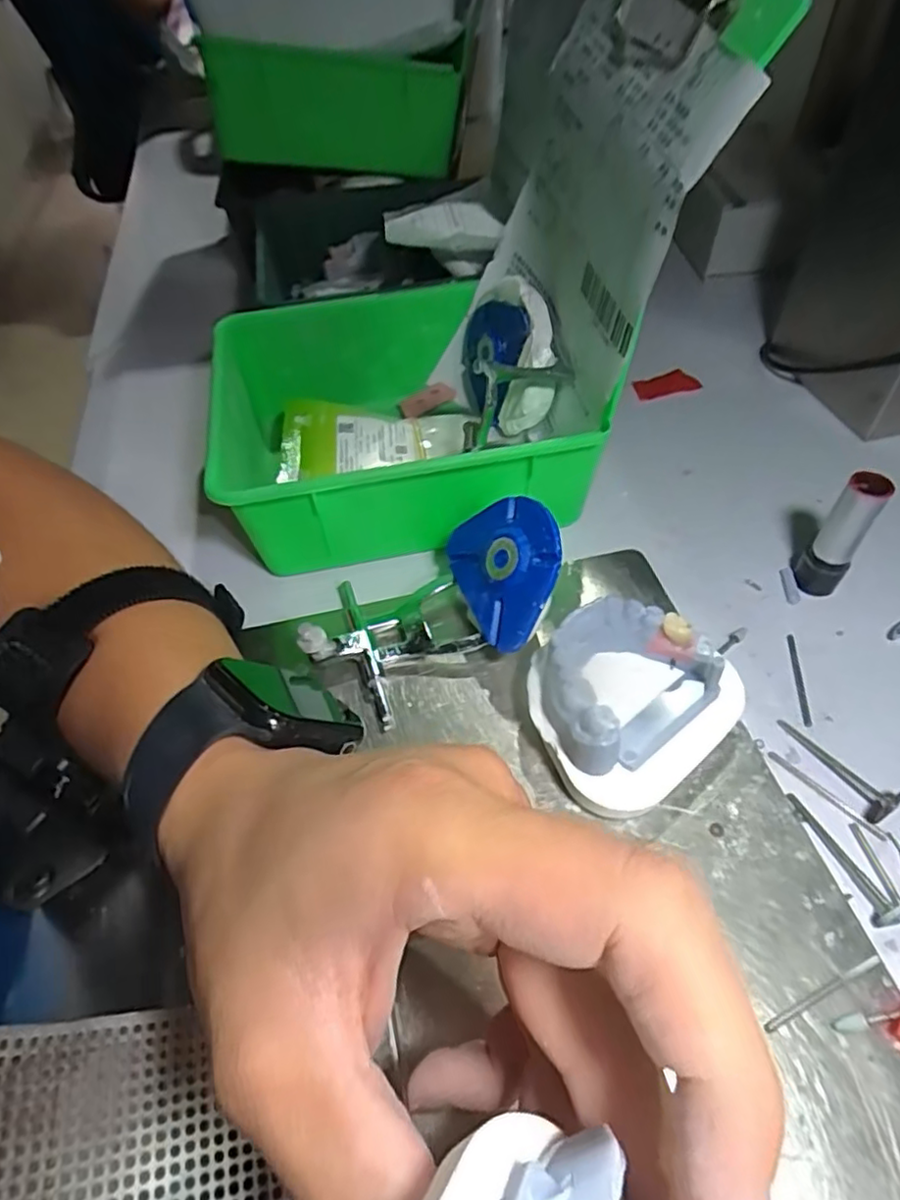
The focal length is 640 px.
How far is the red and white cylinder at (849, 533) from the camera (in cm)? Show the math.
Edge pixels: (881, 475), (803, 593)
Physical size: about 6.0 cm
Size in pixels = sqrt((881 - 803)^2 + (593 - 475)^2) = 141 px
Depth = focal length * physical size / size in pixels = 640 * 6.0 / 141 = 27.2 cm
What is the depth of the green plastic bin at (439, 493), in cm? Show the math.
Edge pixels: (206, 450), (621, 390)
Physical size: about 21.8 cm
Size in pixels = sqrt((621 - 206)^2 + (450 - 390)^2) = 419 px
Depth = focal length * physical size / size in pixels = 640 * 21.8 / 419 = 33.3 cm
